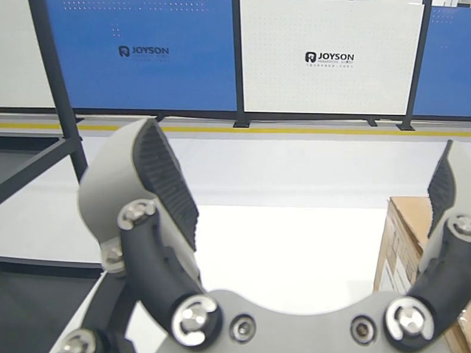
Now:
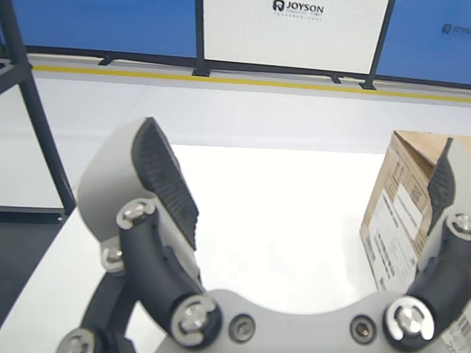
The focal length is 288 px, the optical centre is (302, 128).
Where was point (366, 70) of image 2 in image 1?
[402, 112]
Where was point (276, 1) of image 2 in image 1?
[308, 53]
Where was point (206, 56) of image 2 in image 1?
[246, 109]
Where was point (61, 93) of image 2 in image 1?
hidden
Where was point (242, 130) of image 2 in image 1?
[278, 178]
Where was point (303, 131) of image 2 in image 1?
[340, 177]
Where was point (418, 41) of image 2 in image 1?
[456, 78]
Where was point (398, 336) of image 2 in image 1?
on the gripper
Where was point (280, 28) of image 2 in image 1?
[314, 78]
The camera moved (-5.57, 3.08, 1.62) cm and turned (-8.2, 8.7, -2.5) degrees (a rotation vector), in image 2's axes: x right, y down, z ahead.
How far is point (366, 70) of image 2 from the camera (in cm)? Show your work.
In image 1: (402, 112)
Lens distortion: small
Corrected for the turn = (402, 112) rotated by (8.2, -8.7, 2.5) degrees = (358, 75)
Disparity in x = 358 - 366 = -8 px, too small to triangulate
Estimated depth ≈ 258.3 cm
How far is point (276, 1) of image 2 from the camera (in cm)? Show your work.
In image 1: (308, 53)
Lens distortion: small
Corrected for the turn = (308, 53) rotated by (8.2, -8.7, 2.5) degrees = (268, 5)
Disparity in x = 268 - 276 = -8 px, too small to triangulate
Estimated depth ≈ 215.5 cm
